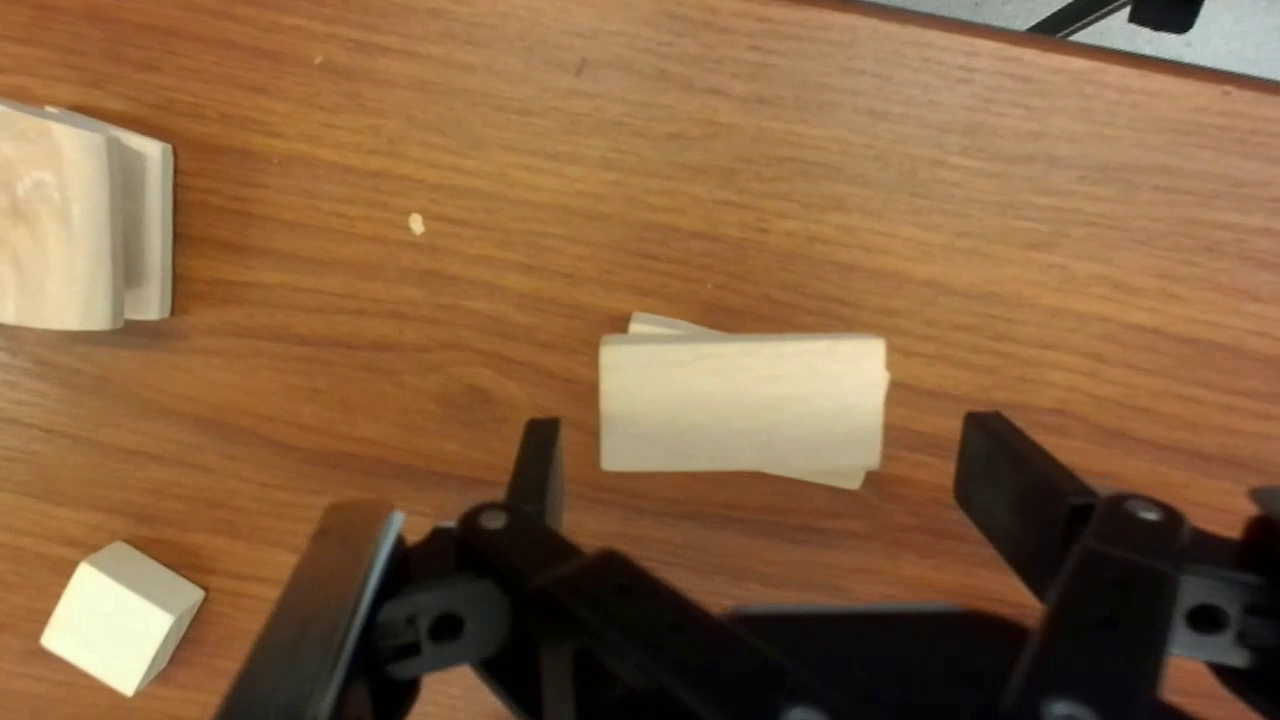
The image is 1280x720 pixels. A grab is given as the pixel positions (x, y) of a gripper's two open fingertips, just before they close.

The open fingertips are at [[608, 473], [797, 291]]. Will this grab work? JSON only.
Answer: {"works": false, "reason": "slips"}

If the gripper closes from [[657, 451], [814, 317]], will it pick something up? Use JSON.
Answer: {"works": false, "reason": "too_narrow"}

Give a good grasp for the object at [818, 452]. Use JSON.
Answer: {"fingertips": [[732, 484], [736, 282]]}

